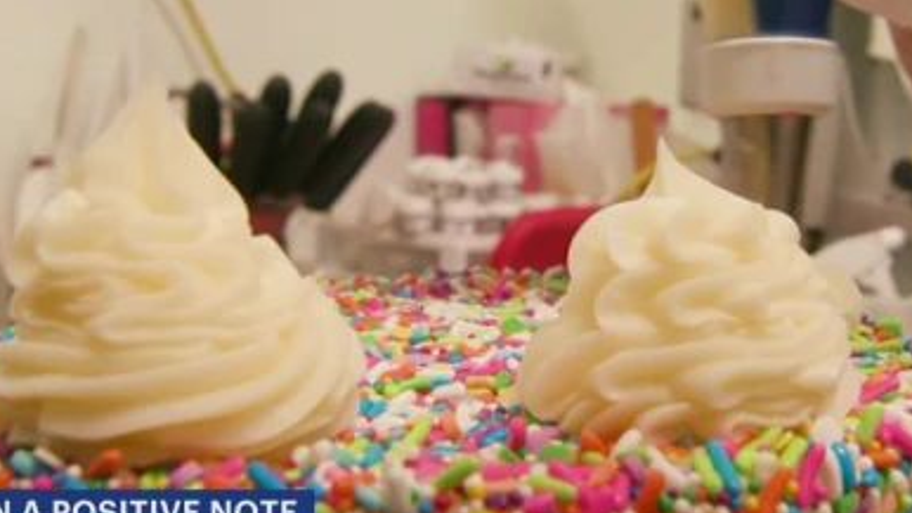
Please give distance of the white frosting swirl seen at 164,313 from point 698,310. In centimetres, please. 7.8 centimeters
Say whether point 698,310 is located less than 11 centimeters from the camera that shot this. no
What is the distance between point 407,511 and point 74,473, measured point to point, in centimetres? 4.9 centimeters
Find the depth of the white frosting swirl seen at 164,313. In centimetres, please. 22.9 centimeters
camera to point 629,301 distance pls
In centimetres, please. 23.8 centimeters
Need depth of point 74,473 from the camera. In centimetres, please. 22.6 centimeters
Point 407,511: more than 9 centimeters from the lens or not? yes
